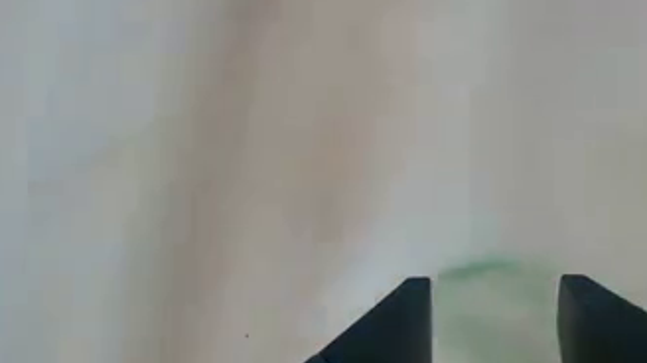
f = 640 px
If I'm looking through this camera, how far away is the point at column 332, row 304?
a. 0.451 meters b. 0.129 meters c. 0.241 meters d. 0.843 meters
-> c.
Distance of the point at column 417, row 344 from the lens?
a. 0.082 meters b. 0.037 meters c. 0.017 meters d. 0.008 meters
-> a.
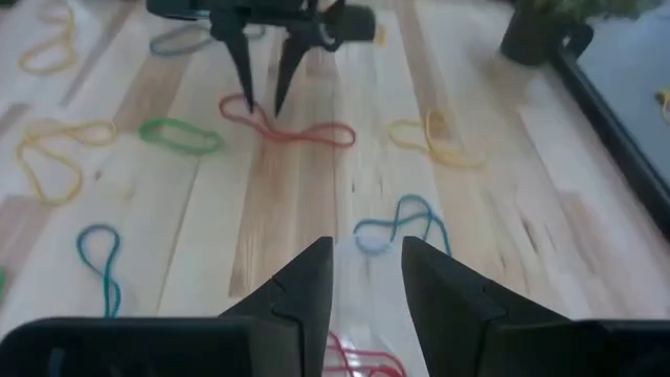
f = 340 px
If I'm looking through this camera, how far away is the point at column 395, row 86?
a. 0.673 meters b. 0.155 meters c. 0.413 meters d. 0.253 meters
-> c.
Distance of the point at column 439, row 26 from the lens?
a. 1.116 meters b. 0.518 meters
-> b.
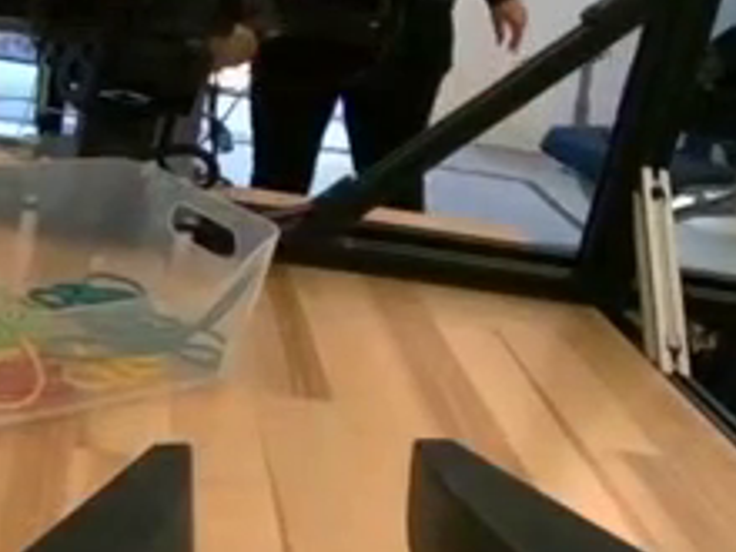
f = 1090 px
If I'm looking through this camera, how far away is the point at column 135, row 322?
a. 0.288 meters b. 1.677 meters c. 0.518 meters d. 0.932 meters
-> c.
Distance of the point at column 135, row 229 from the lens?
a. 0.660 meters b. 0.332 meters
-> a.
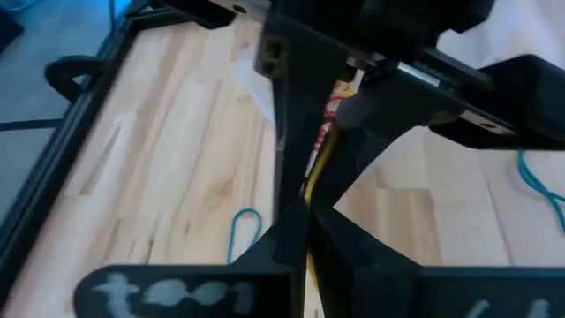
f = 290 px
If I'm looking through this camera, how far away is the point at column 456, row 298?
a. 0.036 meters b. 0.010 meters c. 0.071 meters d. 0.019 meters
-> a.
Distance of the point at column 405, row 144 from the lens?
a. 0.267 meters b. 0.505 meters c. 0.141 meters
-> a.
